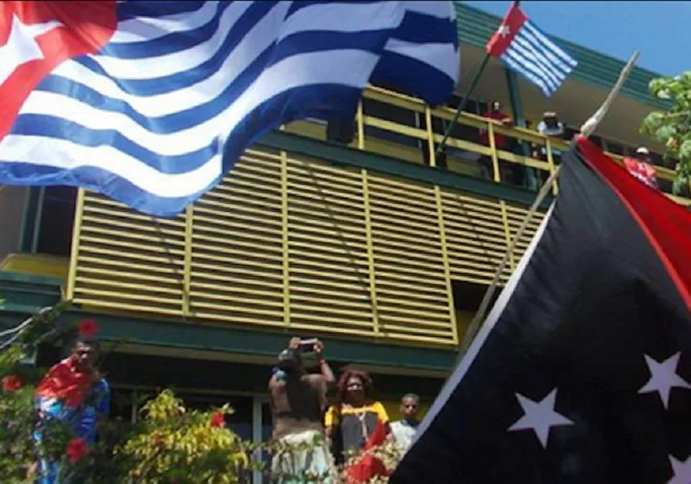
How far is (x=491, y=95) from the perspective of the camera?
15234mm

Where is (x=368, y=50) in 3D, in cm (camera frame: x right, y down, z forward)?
(11, -90, 427)

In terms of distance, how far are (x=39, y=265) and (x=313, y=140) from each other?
3287 mm

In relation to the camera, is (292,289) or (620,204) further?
(292,289)

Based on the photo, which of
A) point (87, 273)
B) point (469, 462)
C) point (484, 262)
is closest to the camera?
point (469, 462)

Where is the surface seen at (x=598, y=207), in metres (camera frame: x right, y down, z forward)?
(1.27, -0.17, 4.59)

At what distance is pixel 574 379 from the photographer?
418 centimetres

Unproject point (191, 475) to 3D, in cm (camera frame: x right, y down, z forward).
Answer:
(-81, 123, 482)

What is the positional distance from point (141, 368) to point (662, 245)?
542 cm

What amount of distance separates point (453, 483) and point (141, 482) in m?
1.74

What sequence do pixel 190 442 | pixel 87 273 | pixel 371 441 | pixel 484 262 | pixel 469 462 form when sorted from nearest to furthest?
pixel 469 462
pixel 190 442
pixel 371 441
pixel 87 273
pixel 484 262

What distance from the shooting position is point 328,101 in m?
4.17

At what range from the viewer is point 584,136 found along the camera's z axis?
481 centimetres

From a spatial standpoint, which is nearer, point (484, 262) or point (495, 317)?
point (495, 317)

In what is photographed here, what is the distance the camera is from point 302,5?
4.36 metres

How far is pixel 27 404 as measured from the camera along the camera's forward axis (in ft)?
14.8

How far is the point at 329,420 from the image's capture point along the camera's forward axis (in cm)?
719

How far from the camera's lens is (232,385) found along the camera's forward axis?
9047 mm

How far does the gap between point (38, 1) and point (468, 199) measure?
25.7 feet

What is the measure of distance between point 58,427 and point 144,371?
13.4 feet

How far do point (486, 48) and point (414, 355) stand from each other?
5585 millimetres

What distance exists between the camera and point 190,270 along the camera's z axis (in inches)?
343
